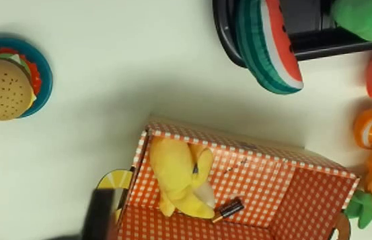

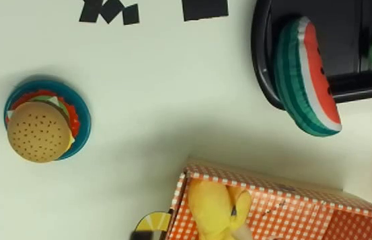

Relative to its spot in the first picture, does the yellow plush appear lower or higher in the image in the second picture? Lower.
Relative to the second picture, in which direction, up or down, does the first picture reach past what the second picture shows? Down.
